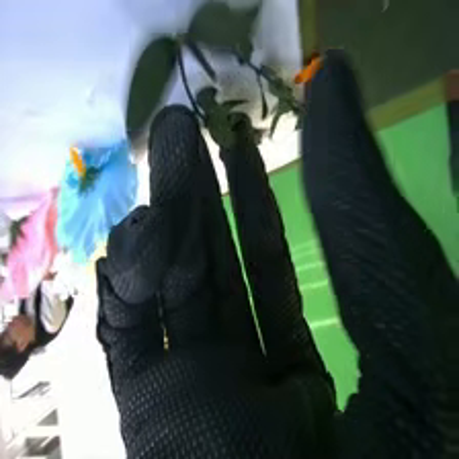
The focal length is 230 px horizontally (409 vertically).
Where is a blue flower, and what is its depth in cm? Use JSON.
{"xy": [101, 205], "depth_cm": 11.2}
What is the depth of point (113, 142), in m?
0.116
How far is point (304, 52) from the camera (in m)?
0.098
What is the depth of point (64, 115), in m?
0.093
